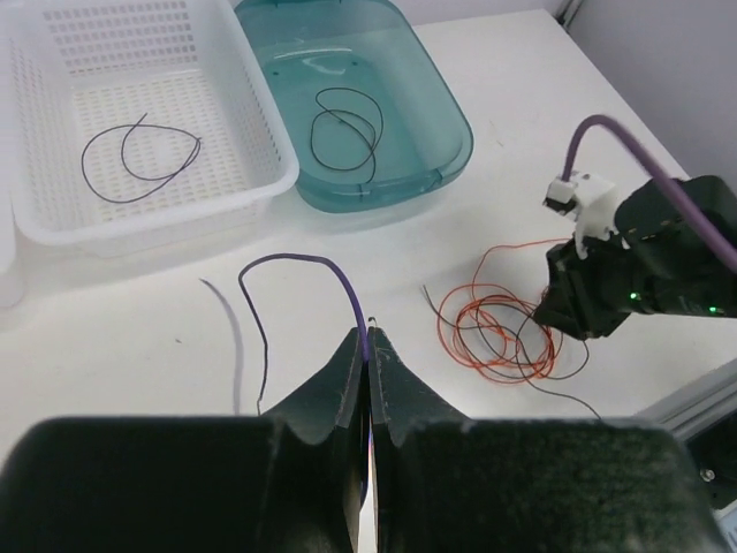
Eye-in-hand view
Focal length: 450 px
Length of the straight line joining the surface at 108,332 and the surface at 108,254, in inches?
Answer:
Roughly 3.3 in
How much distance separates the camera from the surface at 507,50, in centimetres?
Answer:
Roughly 79.6 cm
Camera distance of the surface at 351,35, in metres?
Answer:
Roughly 0.703 m
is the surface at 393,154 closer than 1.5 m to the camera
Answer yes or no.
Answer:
Yes
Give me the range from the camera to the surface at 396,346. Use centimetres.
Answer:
Roughly 51.5 cm
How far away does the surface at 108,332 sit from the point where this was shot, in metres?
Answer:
Roughly 0.468 m
